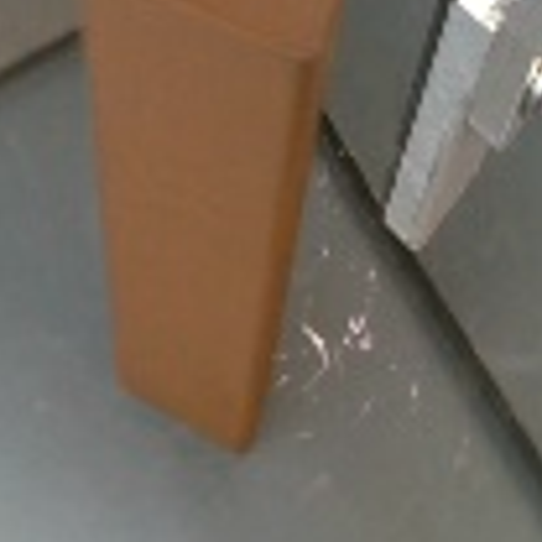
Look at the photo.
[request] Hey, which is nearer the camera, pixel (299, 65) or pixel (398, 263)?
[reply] pixel (299, 65)
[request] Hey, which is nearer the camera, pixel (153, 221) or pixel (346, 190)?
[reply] pixel (153, 221)
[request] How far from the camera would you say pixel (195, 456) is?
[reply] 0.269 metres
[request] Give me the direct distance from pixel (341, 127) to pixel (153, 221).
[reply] 0.130 metres
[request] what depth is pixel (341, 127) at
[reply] 0.309 metres
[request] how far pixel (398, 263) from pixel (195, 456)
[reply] 0.092 metres
